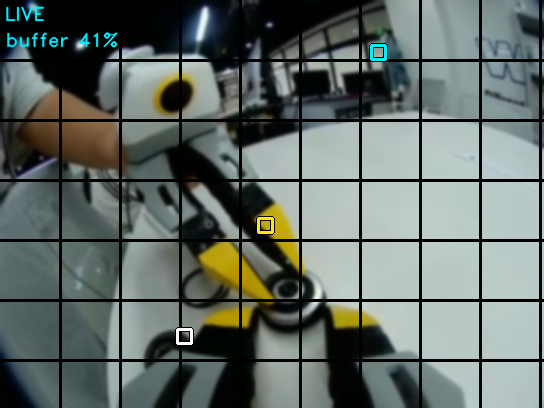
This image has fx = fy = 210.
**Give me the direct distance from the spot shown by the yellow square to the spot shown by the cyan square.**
about 369.2 cm

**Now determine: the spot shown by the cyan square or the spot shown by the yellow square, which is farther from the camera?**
the spot shown by the cyan square

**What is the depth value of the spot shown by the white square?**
about 10.0 cm

